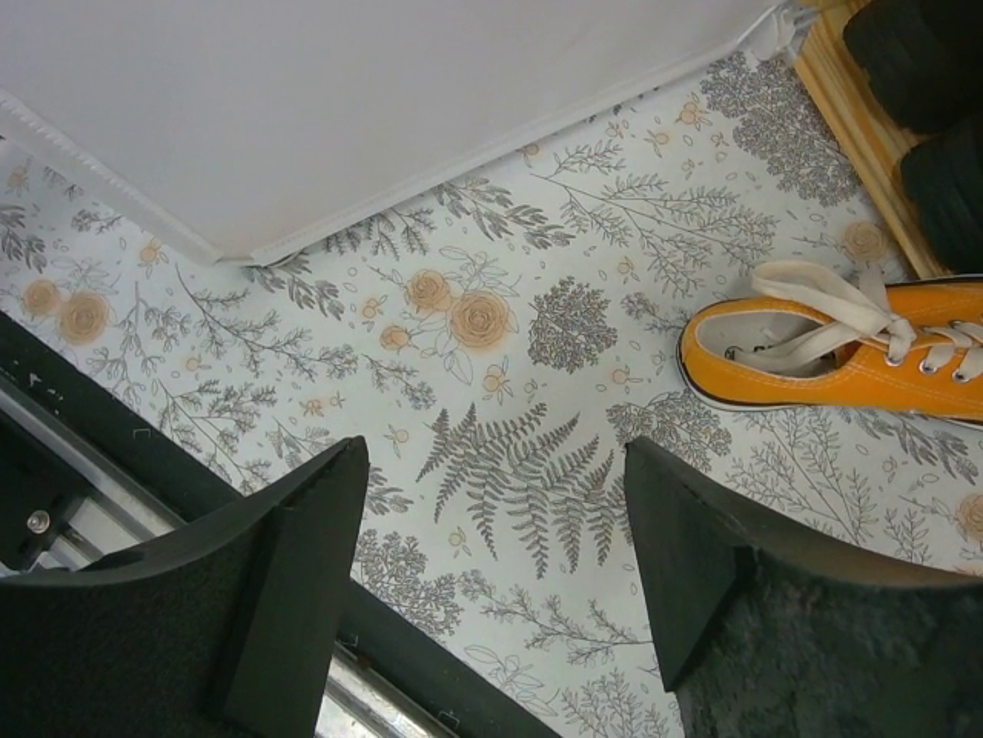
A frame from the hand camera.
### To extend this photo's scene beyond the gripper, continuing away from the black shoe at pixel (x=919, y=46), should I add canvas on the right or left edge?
Left

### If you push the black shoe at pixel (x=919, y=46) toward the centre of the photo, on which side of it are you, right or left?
Right

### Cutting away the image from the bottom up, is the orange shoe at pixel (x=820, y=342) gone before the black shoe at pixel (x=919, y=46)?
Yes

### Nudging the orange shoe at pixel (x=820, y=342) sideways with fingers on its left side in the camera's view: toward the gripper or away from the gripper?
Away from the gripper

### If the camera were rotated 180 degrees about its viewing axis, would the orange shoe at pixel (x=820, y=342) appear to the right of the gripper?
No

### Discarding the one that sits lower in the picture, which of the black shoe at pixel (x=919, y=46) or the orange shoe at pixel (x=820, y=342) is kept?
The black shoe

